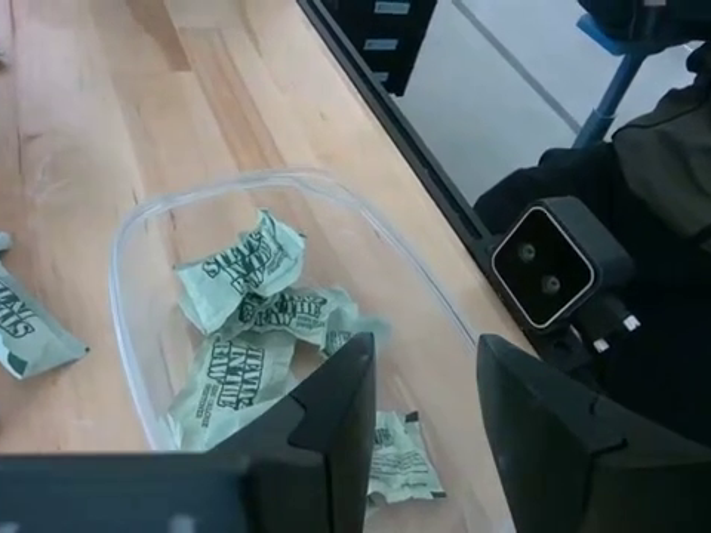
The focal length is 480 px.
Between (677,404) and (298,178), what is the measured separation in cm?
52.6

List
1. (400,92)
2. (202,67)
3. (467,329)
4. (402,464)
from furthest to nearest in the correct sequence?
(400,92) > (202,67) > (467,329) > (402,464)

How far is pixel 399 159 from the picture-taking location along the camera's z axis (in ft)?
0.919

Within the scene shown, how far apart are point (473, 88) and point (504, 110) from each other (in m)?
0.171

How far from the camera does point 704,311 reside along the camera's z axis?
534 mm

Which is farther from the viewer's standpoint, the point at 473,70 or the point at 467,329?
the point at 473,70

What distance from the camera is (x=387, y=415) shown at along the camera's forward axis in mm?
179

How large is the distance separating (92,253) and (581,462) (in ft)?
0.638

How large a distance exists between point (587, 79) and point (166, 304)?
2.422 m

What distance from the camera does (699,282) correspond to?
0.538 metres

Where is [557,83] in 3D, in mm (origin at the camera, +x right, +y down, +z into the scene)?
(973, -880, 2248)

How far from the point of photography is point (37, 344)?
0.162 m

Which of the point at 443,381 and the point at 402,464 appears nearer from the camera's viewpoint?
the point at 402,464

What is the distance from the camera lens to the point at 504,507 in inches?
6.72

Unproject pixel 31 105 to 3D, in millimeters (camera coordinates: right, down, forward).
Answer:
(-155, -77, 239)

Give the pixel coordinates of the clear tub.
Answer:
(129,296)

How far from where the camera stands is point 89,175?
8.70 inches

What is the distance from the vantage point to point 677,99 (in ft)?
1.863
